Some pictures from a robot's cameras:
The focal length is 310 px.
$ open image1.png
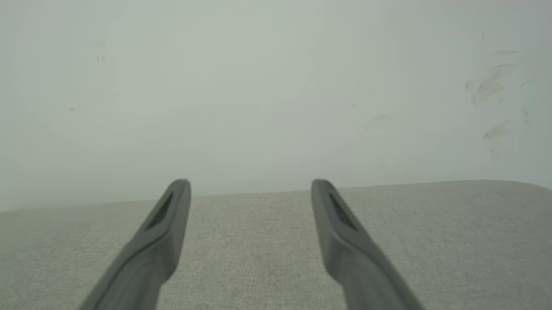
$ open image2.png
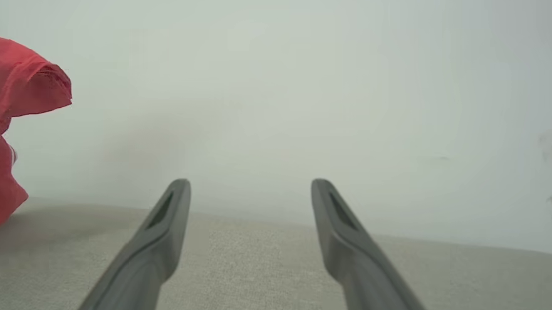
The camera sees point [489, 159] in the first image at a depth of 0.625 m.
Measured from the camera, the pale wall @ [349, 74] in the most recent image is 0.521 m away.
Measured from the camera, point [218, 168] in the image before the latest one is 0.664 m away.
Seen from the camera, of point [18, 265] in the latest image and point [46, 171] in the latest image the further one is point [46, 171] in the latest image.
